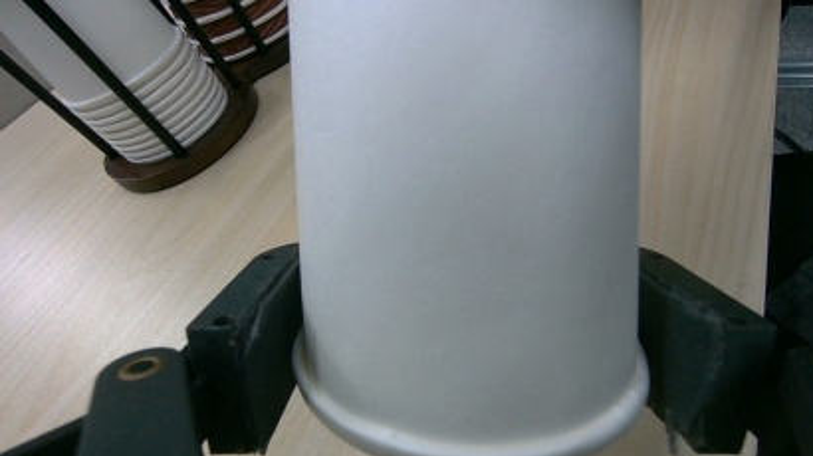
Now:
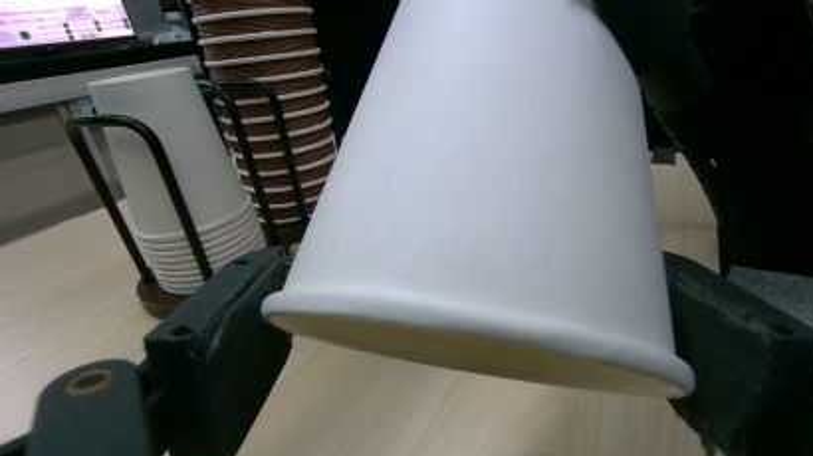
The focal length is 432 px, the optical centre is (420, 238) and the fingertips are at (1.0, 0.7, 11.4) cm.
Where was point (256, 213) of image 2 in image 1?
[197, 51]
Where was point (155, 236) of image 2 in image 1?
[84, 103]
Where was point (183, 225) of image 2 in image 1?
[108, 84]
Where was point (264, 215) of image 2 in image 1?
[209, 53]
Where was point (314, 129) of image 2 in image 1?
out of view
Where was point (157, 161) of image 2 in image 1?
[38, 14]
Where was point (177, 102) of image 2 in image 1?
out of view
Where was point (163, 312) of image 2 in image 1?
[137, 184]
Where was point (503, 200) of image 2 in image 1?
out of view
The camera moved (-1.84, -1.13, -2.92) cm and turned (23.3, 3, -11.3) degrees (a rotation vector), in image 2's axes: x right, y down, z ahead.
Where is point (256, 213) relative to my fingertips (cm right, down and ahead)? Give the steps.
Same point in image 1: (197, 51)
Lens distortion: small
Corrected for the turn = (197, 51) rotated by (-23.3, -3, 11.3) degrees = (214, 196)
Parallax in x = 214 - 256 = -42 px
Pixels from centre = 214 - 420 = -206 px
Depth = (focal length · move right - pixels from centre · move ahead) / parallax = (432 · (-1.84) - (-206) · (-2.92)) / (-42) = (-794.88 - 601.52) / (-42) = -1396.4 / (-42) = 33.2 cm
Right of the camera = (x - centre x) · depth / focal length = (256 - 420) · 33.2 / 432 = -12.6 cm
Down from the camera = (y - centre y) · depth / focal length = (213 - 238) · 33.2 / 432 = -1.9 cm
From the fingertips = (right, down, depth) - fingertips = (-12.6, -1.9, 33.2) - (1.0, 0.7, 11.4) = (-13.6, -2.6, 21.8) cm
Would the fingertips close on that exact spot? no
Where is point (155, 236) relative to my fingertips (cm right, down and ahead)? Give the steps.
Same point in image 1: (84, 103)
Lens distortion: small
Corrected for the turn = (84, 103) rotated by (-23.3, -3, 11.3) degrees = (87, 217)
Parallax in x = 87 - 155 = -68 px
Pixels from centre = 87 - 420 = -333 px
Depth = (focal length · move right - pixels from centre · move ahead) / parallax = (432 · (-1.84) - (-333) · (-2.92)) / (-68) = (-794.88 - 972.36) / (-68) = -1767.24 / (-68) = 26.0 cm
Right of the camera ≈ -16.1 cm
Down from the camera ≈ -0.1 cm
From the fingertips = (right, down, depth) - fingertips = (-16.1, -0.1, 26.0) - (1.0, 0.7, 11.4) = (-17.1, -0.8, 14.6) cm
Would the fingertips close on that exact spot? no
